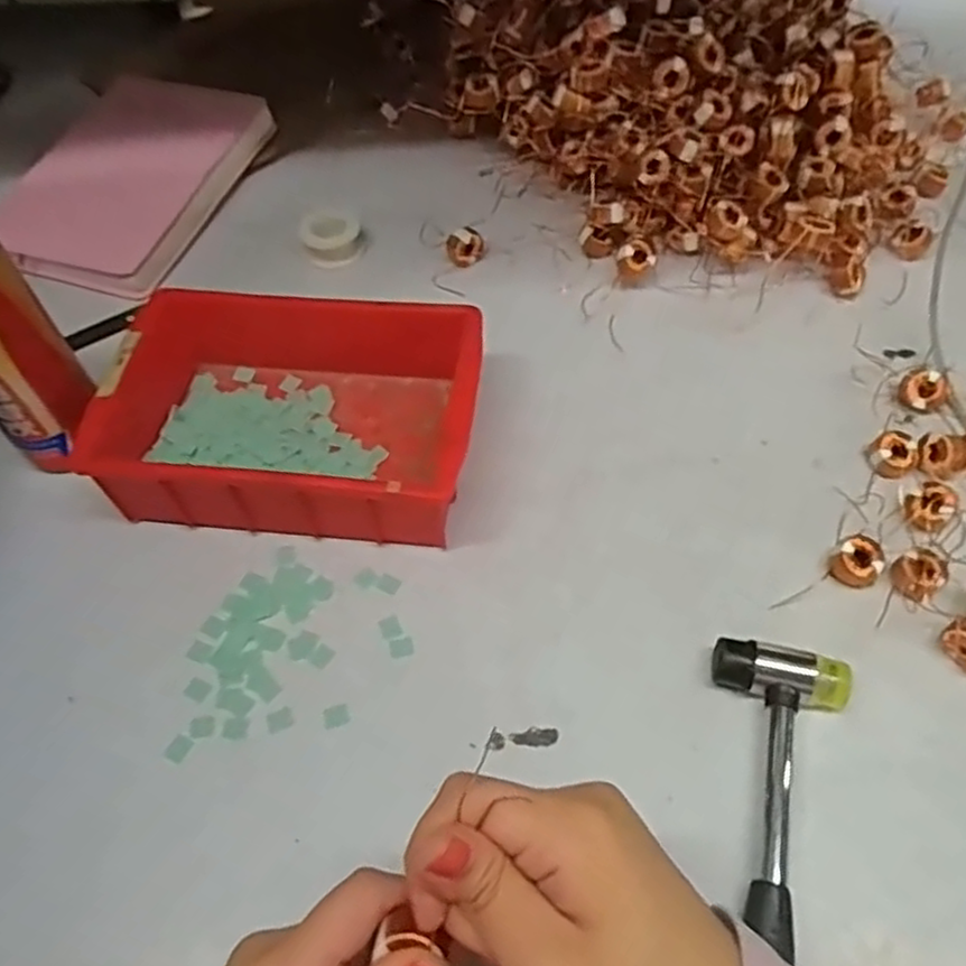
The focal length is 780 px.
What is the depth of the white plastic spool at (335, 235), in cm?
55.9
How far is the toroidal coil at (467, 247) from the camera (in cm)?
55.4
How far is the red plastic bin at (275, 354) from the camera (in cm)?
45.3
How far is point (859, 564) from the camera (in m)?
0.398
